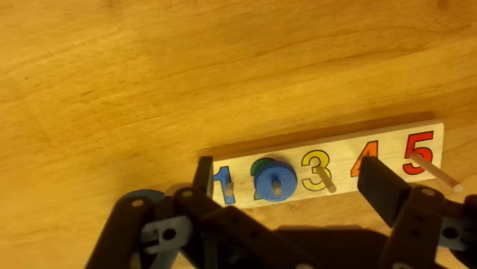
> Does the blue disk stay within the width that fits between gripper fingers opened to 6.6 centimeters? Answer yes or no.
Yes
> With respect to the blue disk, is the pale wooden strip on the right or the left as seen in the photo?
Right
